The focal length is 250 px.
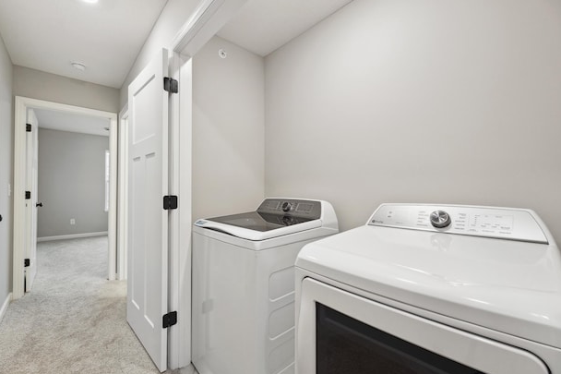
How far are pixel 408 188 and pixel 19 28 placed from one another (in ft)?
10.3

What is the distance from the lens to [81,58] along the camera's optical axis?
2.47m

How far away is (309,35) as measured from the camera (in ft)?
6.25

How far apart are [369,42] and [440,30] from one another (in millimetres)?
386

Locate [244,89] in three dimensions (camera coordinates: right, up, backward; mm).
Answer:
(-300, 819, -2122)

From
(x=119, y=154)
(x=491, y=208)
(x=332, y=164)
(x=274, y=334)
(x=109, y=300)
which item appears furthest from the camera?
(x=119, y=154)

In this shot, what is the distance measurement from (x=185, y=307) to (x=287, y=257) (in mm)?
816

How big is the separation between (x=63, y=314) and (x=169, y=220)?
1688 millimetres

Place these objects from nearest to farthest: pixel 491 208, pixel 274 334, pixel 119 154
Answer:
pixel 491 208 < pixel 274 334 < pixel 119 154

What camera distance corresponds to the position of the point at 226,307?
1327 mm

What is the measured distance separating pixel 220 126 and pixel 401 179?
1307 millimetres

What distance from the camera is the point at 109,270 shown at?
9.96 feet

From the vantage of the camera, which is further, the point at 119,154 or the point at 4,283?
the point at 119,154

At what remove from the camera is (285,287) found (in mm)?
1293

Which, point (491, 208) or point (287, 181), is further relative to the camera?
point (287, 181)

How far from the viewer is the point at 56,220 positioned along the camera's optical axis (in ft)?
17.1

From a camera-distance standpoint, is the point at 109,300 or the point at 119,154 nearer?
the point at 109,300

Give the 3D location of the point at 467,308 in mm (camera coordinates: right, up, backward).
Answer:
(380, -249, -520)

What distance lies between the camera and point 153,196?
5.34 ft

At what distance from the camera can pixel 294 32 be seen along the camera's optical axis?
1.96 meters

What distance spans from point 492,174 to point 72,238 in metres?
6.91

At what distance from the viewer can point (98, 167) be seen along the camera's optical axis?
5.70 meters

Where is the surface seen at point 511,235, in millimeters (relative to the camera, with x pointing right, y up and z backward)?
(839, -175, -931)
